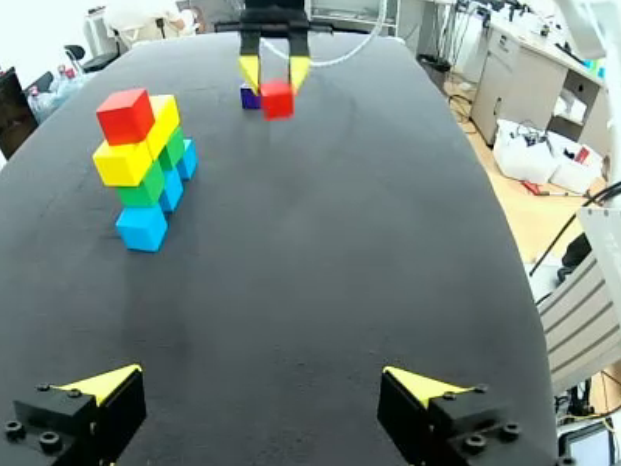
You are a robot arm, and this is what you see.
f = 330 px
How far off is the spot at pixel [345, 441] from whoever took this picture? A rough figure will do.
Depth: 17 cm.
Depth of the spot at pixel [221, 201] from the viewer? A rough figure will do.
29 cm from the camera.
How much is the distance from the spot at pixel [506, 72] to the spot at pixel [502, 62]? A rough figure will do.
approx 8 cm
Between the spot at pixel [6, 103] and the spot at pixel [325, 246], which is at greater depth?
I'd go with the spot at pixel [6, 103].
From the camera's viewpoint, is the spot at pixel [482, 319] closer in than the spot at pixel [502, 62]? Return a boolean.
True
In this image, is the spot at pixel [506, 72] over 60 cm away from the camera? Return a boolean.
True
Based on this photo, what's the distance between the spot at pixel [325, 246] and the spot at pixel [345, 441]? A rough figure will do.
Straight line: 15 cm.
